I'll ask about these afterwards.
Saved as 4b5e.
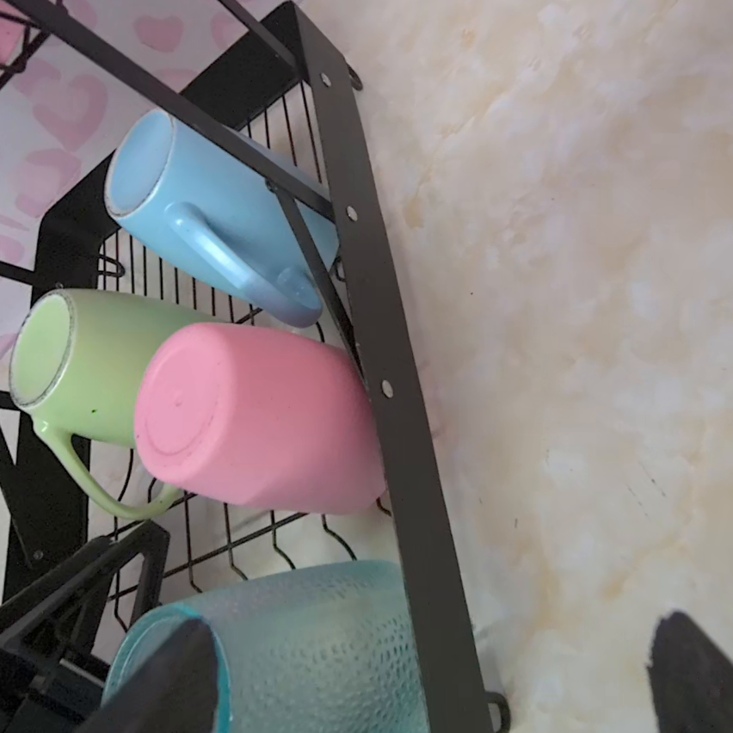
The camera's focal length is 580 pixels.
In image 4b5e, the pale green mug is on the left.
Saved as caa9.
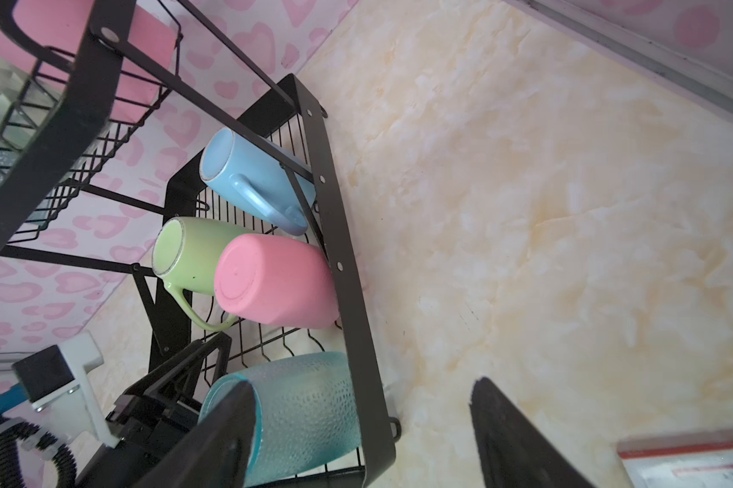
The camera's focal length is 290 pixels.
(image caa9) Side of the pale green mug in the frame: left.
